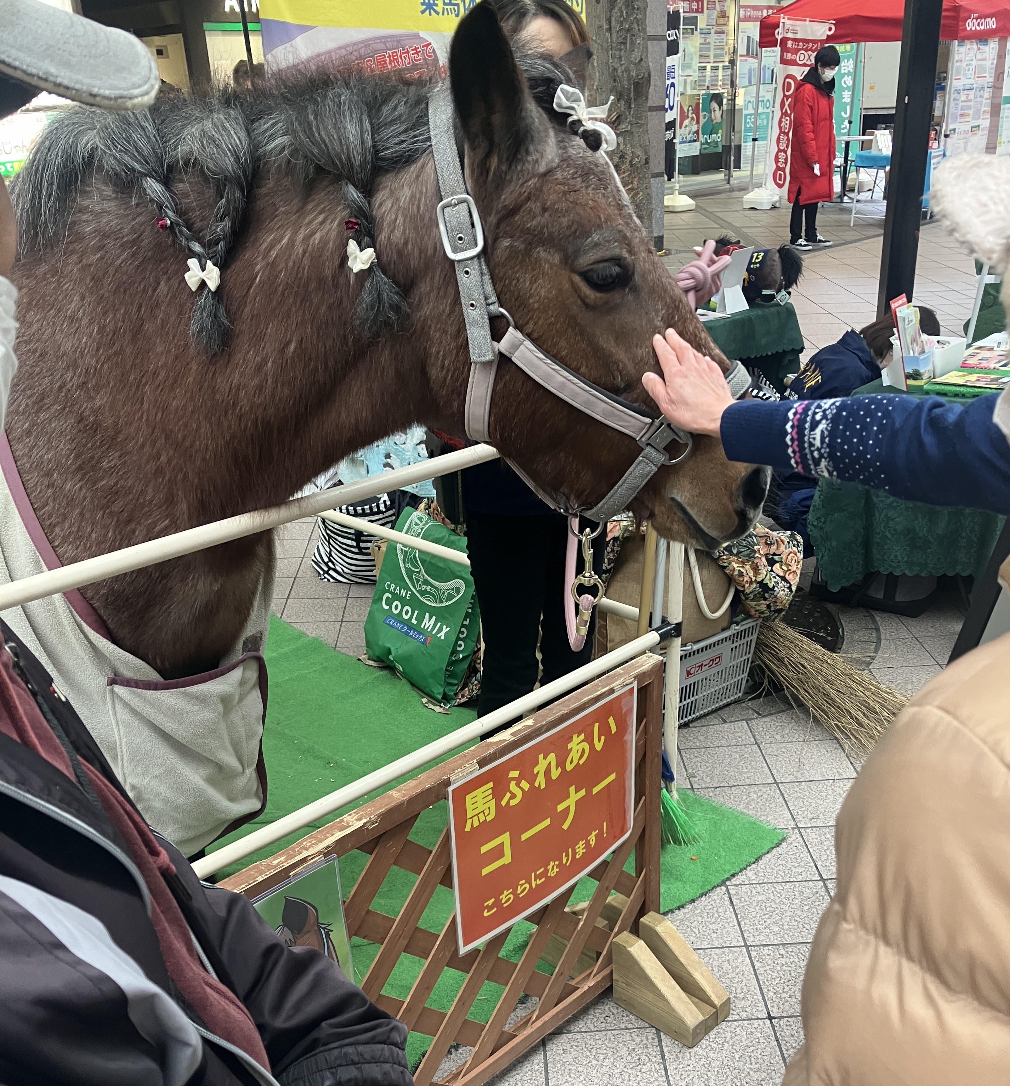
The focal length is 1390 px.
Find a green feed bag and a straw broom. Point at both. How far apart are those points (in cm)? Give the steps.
Green feed bag: at (424, 611), depth ≈ 426.7 cm
Straw broom: at (828, 686), depth ≈ 406.3 cm
Offset across the image ≈ 121.3 cm
Depth offset = 426.7 - 406.3 = 20.4 cm
Total distance = √(offset across the image² + depth offset²) = √(121.3² + 20.4²) = 123.0 cm
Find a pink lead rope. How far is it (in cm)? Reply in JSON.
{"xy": [570, 584], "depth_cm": 306.6}
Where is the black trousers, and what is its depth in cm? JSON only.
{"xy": [523, 601], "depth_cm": 323.3}
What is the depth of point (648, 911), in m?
3.198
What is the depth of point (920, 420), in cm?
231.9
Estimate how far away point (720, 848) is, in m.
3.568
